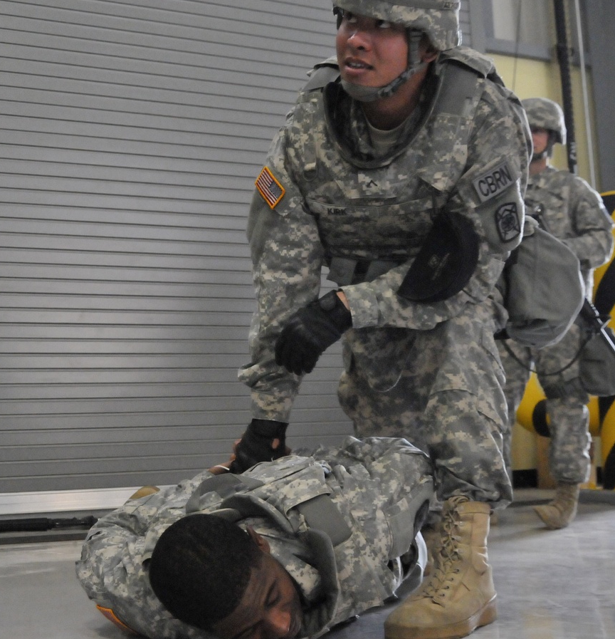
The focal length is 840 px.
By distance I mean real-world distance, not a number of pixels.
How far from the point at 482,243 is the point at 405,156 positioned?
27 cm

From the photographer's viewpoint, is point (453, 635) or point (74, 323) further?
point (74, 323)

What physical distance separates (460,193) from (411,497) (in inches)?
27.5

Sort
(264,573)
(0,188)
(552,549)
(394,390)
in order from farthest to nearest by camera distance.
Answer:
(0,188), (552,549), (394,390), (264,573)

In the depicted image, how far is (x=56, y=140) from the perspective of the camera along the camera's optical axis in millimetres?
3912

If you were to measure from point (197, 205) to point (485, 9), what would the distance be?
7.18 ft

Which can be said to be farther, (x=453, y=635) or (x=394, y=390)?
(x=394, y=390)

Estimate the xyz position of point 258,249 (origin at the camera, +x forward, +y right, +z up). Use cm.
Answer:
(209, -12, 17)

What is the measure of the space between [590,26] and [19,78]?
11.1 feet

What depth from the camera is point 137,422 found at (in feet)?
12.9

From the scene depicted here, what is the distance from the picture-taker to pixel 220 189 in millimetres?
4240

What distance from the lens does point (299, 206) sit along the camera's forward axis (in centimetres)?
202

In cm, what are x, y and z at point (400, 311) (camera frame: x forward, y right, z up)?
(187, 21, 2)

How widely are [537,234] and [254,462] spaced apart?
1.01 meters

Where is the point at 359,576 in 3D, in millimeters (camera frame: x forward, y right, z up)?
(1506, 93, -462)

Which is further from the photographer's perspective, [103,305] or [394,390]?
[103,305]

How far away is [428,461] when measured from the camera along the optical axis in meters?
1.76

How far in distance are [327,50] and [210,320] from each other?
5.41ft

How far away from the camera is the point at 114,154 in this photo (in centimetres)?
403

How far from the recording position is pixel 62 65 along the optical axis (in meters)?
3.95

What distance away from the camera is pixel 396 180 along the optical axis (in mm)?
1916

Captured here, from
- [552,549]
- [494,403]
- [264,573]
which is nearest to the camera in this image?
[264,573]

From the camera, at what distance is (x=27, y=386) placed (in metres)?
3.73
